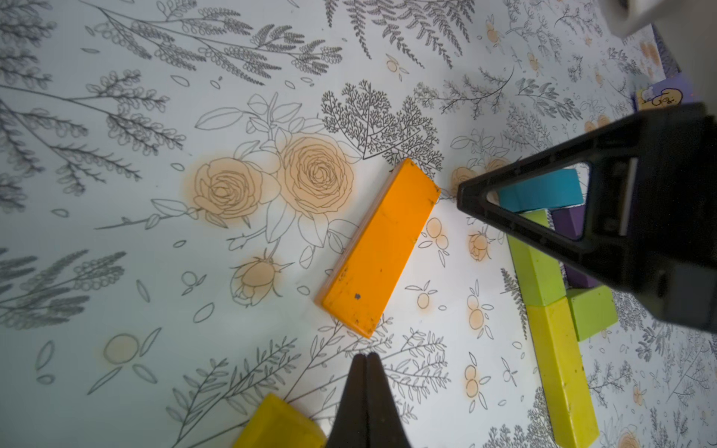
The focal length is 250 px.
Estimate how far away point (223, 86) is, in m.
0.117
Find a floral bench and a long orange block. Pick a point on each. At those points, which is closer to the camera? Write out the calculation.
Floral bench: pixel (116, 194), depth: about 9.4 cm
Long orange block: pixel (378, 248), depth: about 12.2 cm
Comparison: 9.4 < 12.2
Answer: floral bench
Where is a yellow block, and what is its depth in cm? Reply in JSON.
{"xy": [279, 425], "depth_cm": 9.2}
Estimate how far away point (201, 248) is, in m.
0.103
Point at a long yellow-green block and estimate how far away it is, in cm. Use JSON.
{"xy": [562, 372], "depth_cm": 16.7}
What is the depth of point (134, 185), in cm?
9.7
